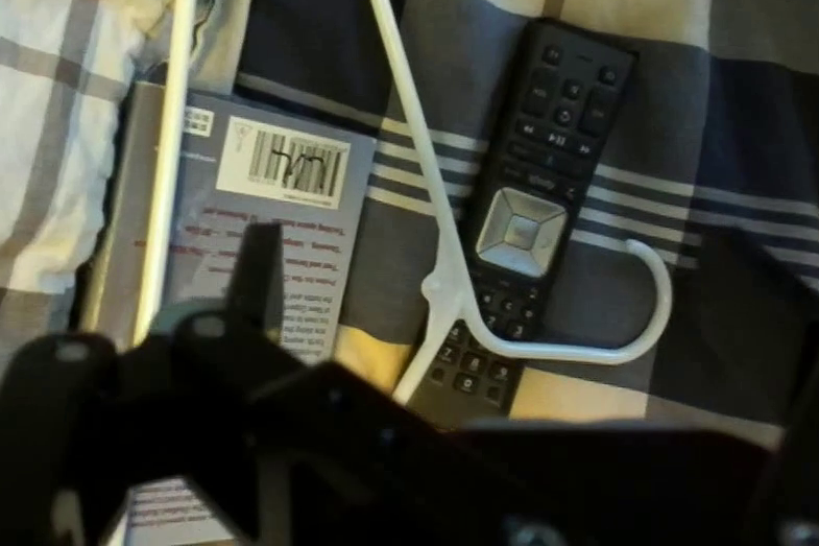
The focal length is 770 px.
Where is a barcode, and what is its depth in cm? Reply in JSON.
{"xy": [293, 181], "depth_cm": 30.9}
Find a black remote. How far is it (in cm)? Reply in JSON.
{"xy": [548, 139], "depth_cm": 33.2}
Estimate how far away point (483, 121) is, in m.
0.340
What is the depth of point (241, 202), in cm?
29.7
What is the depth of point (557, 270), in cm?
34.1
